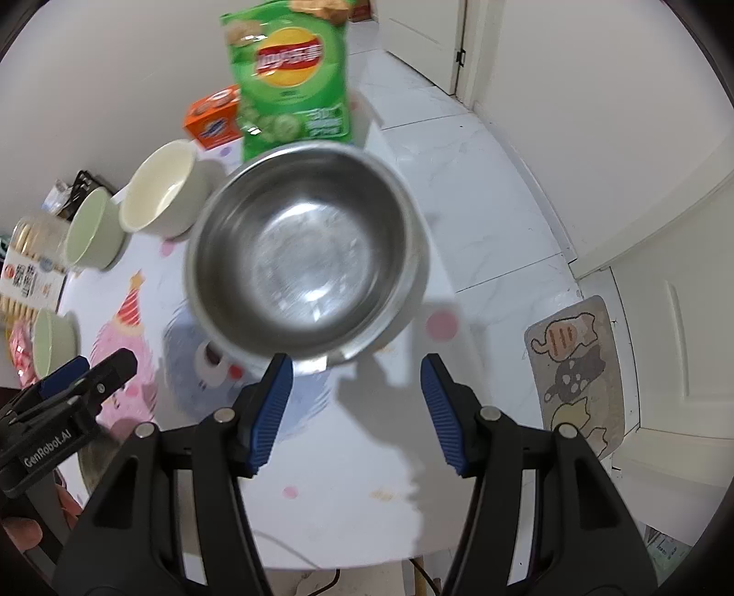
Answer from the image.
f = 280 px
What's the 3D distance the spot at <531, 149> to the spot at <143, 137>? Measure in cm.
148 cm
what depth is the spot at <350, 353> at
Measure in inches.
7 in
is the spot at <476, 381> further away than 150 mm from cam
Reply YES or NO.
YES
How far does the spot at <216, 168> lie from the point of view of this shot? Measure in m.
0.29 m
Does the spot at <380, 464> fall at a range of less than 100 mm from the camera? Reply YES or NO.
NO
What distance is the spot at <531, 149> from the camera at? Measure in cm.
86 cm
